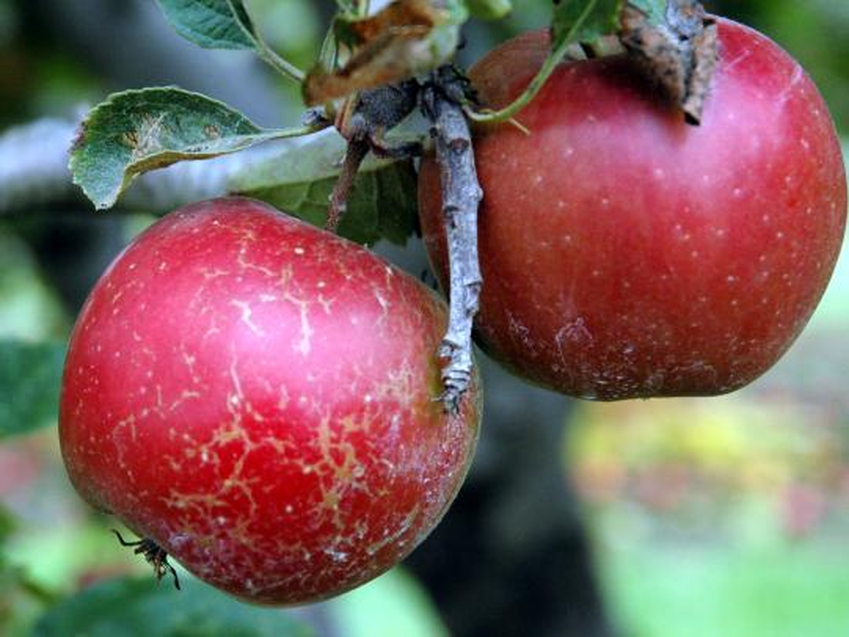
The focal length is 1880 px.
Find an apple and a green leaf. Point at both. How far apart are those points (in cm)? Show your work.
Apple: at (264, 402), depth ~ 31.8 cm
Green leaf: at (156, 138), depth ~ 33.6 cm
Gap across the image ~ 5.1 cm
Depth gap = 33.6 - 31.8 = 1.8 cm
Total distance = sqrt(gap across the image**2 + depth gap**2) = sqrt(5.1**2 + 1.8**2) = 5.4 cm
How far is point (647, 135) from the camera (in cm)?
32.3
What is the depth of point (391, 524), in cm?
33.6
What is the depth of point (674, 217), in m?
0.323
